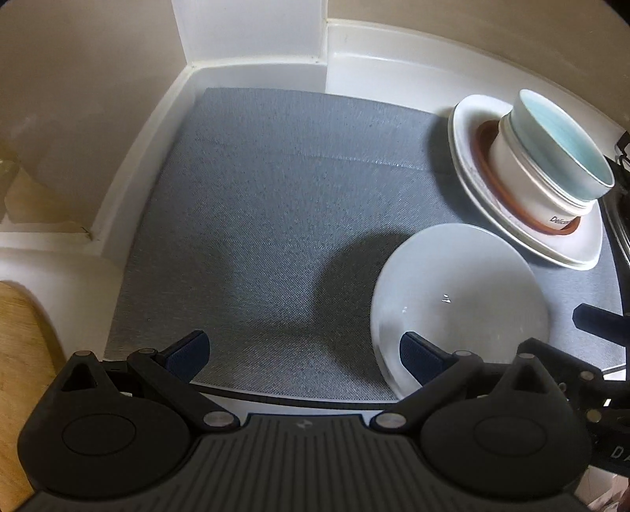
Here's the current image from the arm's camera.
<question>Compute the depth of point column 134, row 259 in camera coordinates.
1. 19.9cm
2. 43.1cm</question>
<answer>1.</answer>
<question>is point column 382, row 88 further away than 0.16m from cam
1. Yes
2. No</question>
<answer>1.</answer>
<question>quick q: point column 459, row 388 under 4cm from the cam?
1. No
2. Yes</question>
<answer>1.</answer>
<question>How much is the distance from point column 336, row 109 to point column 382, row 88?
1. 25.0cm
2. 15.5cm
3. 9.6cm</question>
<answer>3.</answer>
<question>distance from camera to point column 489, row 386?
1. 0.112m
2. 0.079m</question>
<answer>2.</answer>
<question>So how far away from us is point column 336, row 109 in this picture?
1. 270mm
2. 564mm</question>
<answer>1.</answer>
